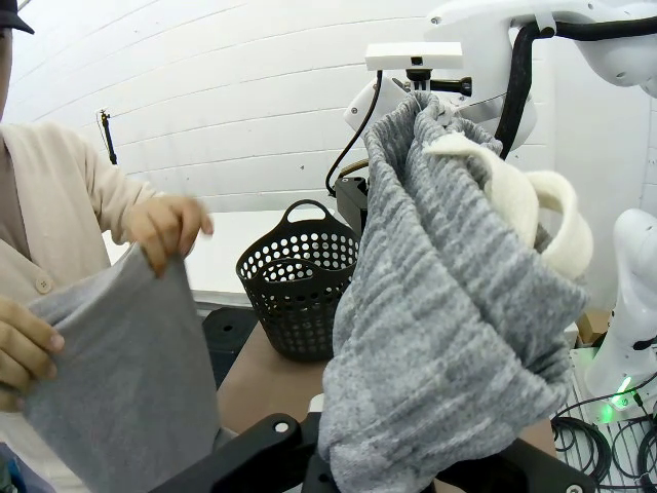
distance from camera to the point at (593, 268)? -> about 160.4cm
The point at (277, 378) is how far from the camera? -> about 65.8cm
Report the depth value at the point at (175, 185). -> about 198.5cm
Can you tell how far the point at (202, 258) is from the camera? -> about 115.0cm
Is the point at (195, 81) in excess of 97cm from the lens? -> yes
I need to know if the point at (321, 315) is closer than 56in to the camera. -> yes
